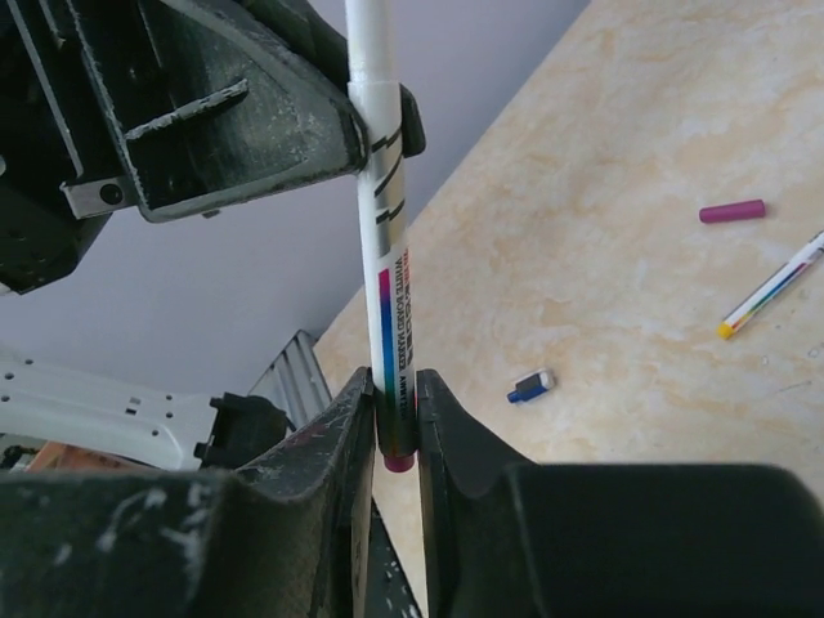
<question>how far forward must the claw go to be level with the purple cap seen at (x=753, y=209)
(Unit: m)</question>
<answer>0.195</answer>
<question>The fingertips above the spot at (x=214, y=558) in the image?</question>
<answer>yes</answer>
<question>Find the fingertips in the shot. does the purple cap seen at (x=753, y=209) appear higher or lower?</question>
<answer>higher</answer>
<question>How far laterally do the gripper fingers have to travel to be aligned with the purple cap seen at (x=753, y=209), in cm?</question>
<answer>right by 24.0</answer>
